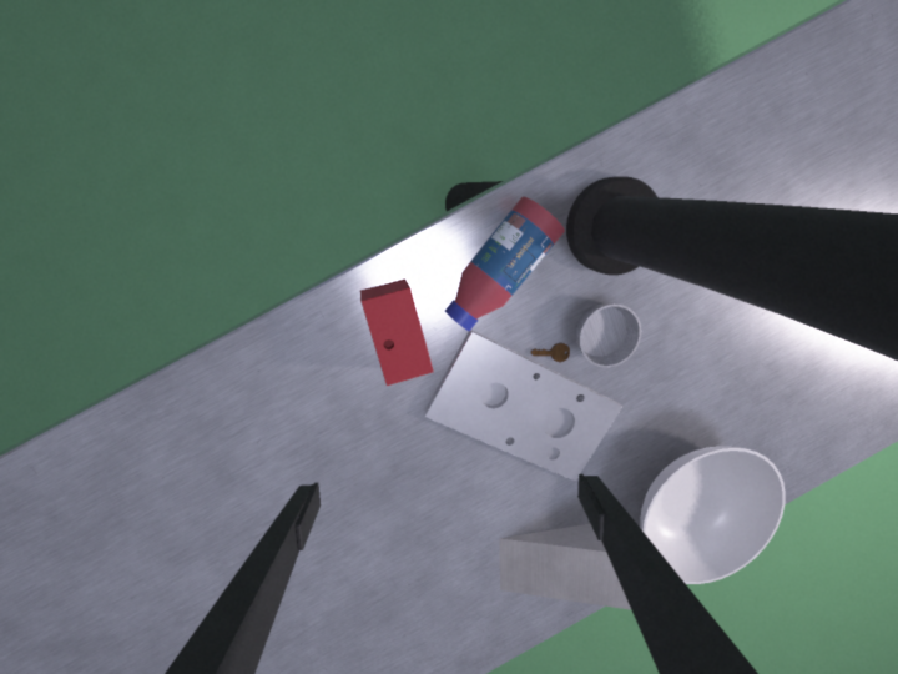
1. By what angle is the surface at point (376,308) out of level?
Roughly 0 degrees
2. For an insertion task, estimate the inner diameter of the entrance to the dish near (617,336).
Roughly 6.0 centimetres
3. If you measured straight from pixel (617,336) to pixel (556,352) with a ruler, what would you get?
Roughly 6.5 centimetres
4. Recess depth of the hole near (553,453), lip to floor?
Roughly 0.4 centimetres
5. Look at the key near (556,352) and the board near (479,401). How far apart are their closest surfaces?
Roughly 0.4 centimetres
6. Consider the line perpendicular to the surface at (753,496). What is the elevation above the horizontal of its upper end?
Roughly 40 degrees
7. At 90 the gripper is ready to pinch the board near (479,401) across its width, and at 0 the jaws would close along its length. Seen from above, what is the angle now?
Roughly 31 degrees
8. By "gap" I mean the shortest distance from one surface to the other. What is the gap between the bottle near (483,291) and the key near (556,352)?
Roughly 6.8 centimetres
